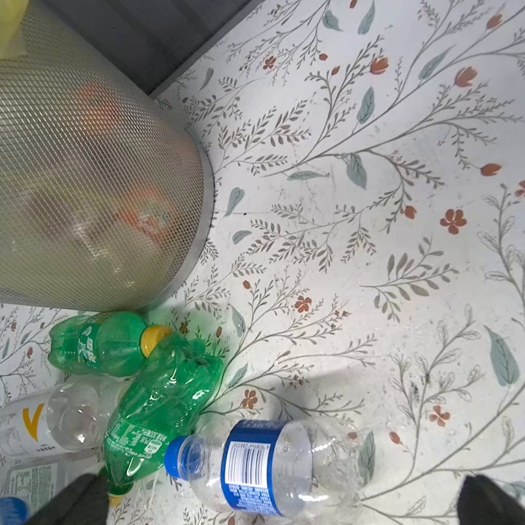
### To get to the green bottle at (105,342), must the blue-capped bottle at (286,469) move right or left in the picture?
left

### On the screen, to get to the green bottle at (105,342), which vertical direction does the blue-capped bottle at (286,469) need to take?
up

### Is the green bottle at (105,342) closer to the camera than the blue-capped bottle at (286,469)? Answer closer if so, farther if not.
farther

